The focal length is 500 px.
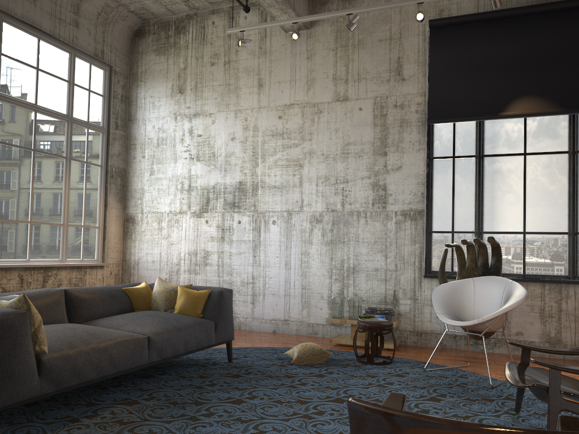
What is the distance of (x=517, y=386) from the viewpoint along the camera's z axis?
3.41m

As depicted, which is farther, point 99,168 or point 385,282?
point 99,168

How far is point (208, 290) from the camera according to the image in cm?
532

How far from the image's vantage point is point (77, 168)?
7.96 metres

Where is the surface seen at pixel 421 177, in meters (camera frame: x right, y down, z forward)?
(1.83, -0.77, 6.96)

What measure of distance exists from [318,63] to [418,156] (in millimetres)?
2128

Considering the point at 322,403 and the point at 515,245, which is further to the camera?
the point at 515,245

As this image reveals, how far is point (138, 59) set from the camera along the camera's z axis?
8.89 metres

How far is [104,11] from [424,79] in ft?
17.4

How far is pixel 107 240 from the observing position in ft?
27.9

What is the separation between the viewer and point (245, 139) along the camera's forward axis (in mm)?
8020

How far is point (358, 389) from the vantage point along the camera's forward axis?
458 cm

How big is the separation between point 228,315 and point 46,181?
3.94 m

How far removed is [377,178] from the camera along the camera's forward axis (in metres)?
7.20

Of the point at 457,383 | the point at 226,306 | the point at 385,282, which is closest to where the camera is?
the point at 457,383

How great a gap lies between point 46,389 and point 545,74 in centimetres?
656

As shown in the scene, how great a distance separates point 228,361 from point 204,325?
2.38 feet

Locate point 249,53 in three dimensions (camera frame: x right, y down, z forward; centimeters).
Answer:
(-64, -289, 807)

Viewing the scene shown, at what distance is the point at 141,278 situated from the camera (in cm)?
866

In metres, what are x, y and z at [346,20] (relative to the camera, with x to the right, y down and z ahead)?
(0.85, -3.17, 7.48)

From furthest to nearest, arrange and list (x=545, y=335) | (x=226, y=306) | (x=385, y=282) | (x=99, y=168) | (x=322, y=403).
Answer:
(x=99, y=168) > (x=385, y=282) > (x=545, y=335) > (x=226, y=306) > (x=322, y=403)

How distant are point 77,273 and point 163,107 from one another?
314cm

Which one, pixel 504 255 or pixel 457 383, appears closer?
pixel 457 383
